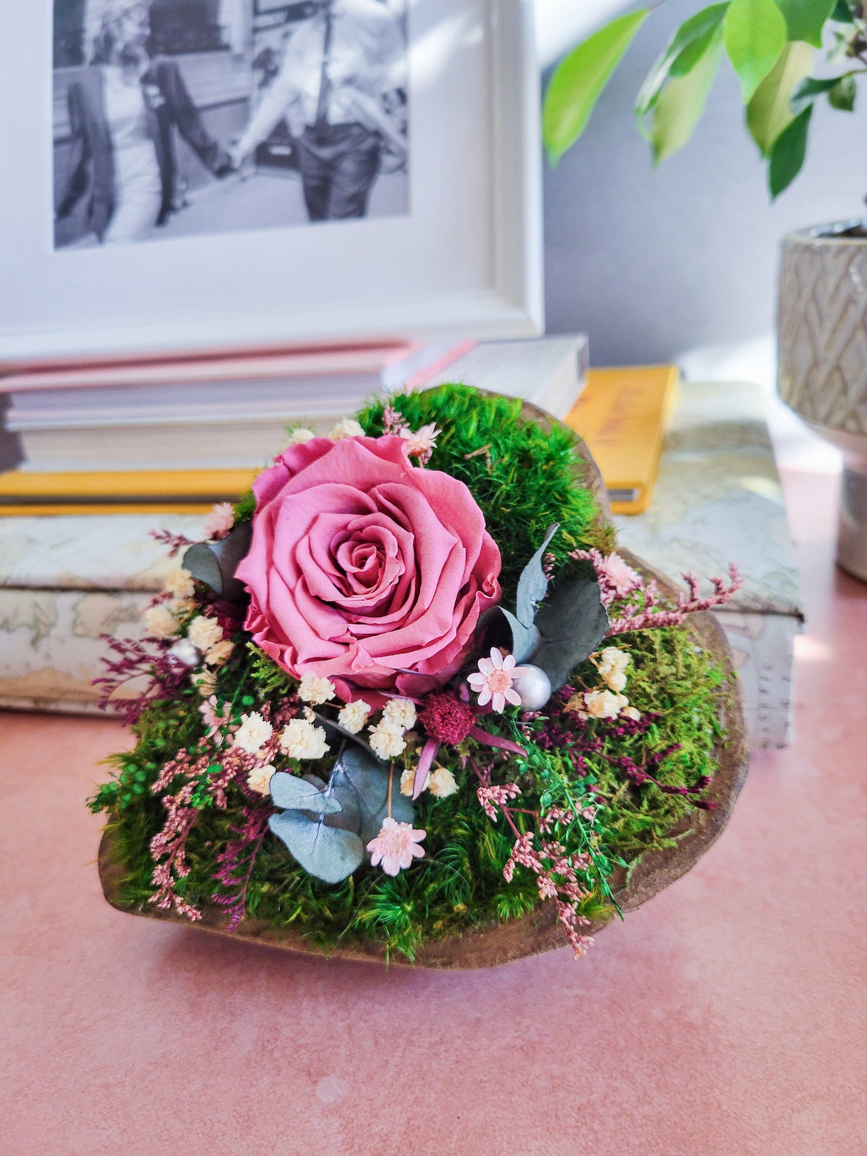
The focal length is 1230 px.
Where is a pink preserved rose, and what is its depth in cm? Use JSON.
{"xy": [366, 566], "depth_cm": 24.6}
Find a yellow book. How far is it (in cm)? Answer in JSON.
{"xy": [627, 428], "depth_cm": 49.3}
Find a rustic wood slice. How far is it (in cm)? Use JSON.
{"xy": [543, 918], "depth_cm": 25.5}
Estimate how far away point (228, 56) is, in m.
0.429
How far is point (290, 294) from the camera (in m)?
0.429
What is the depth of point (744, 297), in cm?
65.0
